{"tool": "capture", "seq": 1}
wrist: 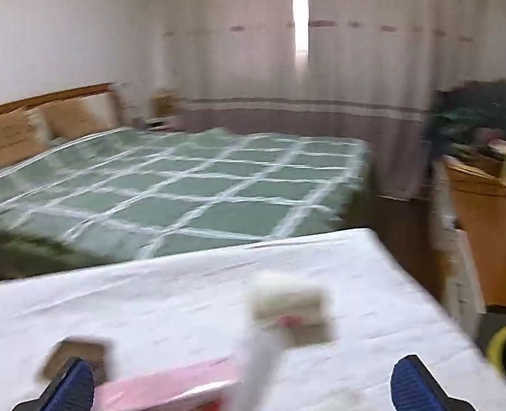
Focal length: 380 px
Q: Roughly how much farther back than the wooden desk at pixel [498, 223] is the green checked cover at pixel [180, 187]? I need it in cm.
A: It's 38.2 centimeters farther away.
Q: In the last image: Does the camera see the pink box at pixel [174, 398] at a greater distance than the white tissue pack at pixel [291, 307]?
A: nope
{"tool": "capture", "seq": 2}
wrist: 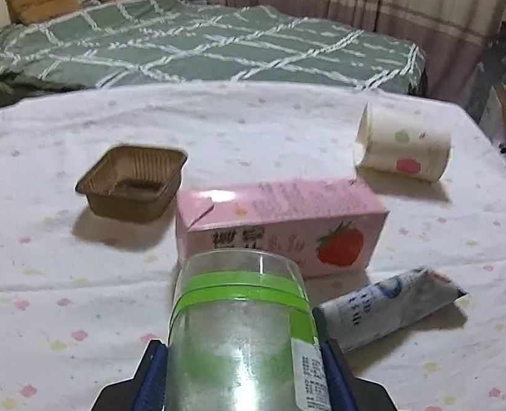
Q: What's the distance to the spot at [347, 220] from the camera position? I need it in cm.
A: About 21.3 centimeters.
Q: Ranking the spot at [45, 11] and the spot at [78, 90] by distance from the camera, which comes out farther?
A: I think the spot at [45, 11].
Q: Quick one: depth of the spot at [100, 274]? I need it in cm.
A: Estimated at 22.2 centimeters.
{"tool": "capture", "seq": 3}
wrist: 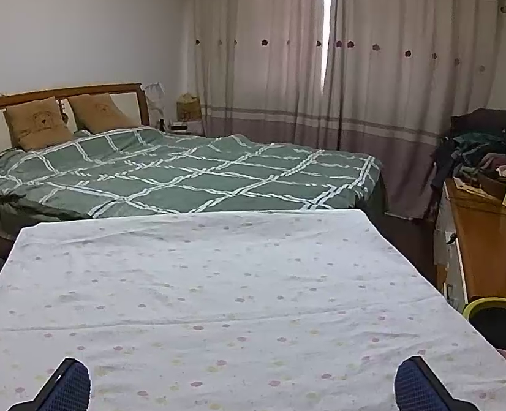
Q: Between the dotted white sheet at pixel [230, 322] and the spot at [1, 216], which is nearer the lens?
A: It's the dotted white sheet at pixel [230, 322].
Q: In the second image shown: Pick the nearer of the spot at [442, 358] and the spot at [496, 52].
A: The spot at [442, 358], by the look of it.
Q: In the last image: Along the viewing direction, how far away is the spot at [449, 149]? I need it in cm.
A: Roughly 233.9 centimeters from the viewpoint.
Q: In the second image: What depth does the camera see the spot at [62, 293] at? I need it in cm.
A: Roughly 20.6 centimeters.
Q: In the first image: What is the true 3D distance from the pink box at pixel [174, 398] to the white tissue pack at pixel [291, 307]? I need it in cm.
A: 17.8 centimeters
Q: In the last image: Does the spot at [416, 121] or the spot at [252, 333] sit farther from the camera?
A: The farther one is the spot at [416, 121].
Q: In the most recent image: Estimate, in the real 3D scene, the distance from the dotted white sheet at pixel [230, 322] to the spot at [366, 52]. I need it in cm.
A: roughly 313.0 centimeters
